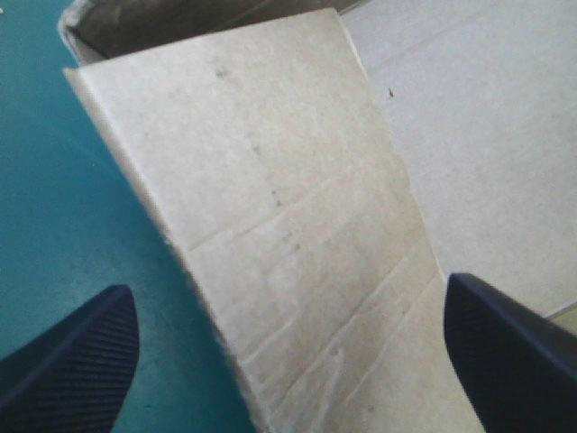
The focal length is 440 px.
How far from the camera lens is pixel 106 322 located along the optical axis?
0.334 feet

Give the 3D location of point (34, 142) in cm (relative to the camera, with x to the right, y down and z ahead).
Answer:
(-11.6, -2.4, 20.9)

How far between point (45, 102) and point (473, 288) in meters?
0.196

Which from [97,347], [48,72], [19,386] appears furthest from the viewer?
[48,72]

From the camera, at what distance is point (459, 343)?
0.111 metres

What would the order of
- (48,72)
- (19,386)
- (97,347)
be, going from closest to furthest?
1. (19,386)
2. (97,347)
3. (48,72)

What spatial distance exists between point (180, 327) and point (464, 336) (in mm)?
152

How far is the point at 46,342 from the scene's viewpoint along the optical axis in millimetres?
88

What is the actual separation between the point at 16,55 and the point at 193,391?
180 mm

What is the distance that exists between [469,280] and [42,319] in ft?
0.654

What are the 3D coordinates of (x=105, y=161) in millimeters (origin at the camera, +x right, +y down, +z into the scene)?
(-85, -15, 211)

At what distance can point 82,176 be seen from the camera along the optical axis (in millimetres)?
212

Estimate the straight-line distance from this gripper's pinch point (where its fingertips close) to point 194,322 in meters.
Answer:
0.116

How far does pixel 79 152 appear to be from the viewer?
0.210 metres

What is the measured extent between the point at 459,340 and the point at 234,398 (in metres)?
0.150

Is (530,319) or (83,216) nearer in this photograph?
(530,319)

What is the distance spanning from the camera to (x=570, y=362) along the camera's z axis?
0.246ft

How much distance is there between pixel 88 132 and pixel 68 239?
0.172ft

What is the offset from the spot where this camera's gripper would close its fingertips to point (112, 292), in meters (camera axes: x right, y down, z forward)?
(-0.044, -0.007, -0.010)

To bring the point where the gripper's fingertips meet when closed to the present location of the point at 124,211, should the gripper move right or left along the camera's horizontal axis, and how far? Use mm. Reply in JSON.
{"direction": "left", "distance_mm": 78}

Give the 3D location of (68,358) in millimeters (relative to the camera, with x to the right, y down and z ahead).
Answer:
(-41, 31, 86)

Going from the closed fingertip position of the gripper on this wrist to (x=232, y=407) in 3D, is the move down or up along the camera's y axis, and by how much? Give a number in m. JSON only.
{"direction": "down", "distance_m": 0.076}

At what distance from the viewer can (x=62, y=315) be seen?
0.718ft

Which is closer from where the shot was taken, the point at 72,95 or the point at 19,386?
the point at 19,386

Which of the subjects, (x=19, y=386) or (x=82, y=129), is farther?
(x=82, y=129)

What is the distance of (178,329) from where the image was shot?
22.2cm

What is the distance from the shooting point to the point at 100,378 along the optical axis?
0.324 ft
